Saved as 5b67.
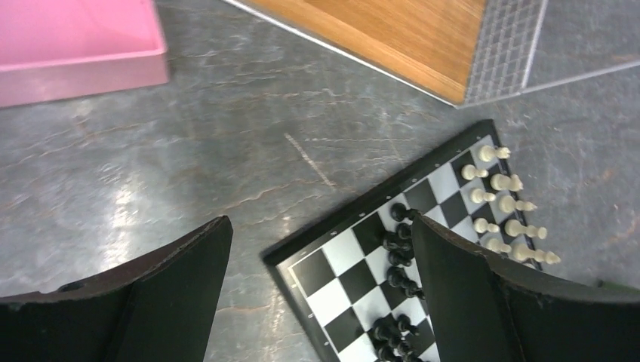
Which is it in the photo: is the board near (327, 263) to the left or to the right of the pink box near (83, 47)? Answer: right
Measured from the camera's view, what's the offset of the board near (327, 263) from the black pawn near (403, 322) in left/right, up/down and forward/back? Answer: 2.9 inches to the left / 2.5 inches up / 1.1 inches back
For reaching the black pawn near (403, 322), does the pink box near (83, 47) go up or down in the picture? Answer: down
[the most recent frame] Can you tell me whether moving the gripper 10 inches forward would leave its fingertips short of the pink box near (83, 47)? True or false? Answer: false
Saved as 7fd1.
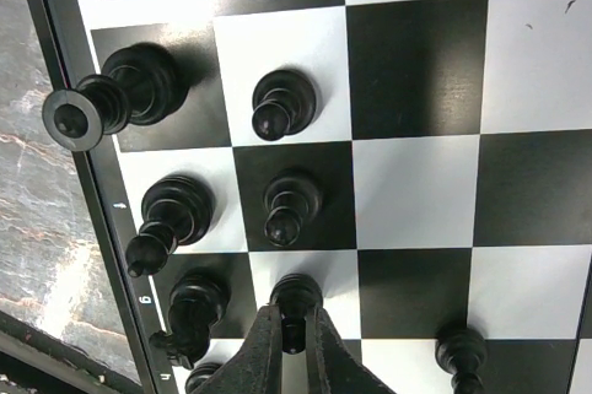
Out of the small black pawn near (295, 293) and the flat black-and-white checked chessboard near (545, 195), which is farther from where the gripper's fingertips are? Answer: the flat black-and-white checked chessboard
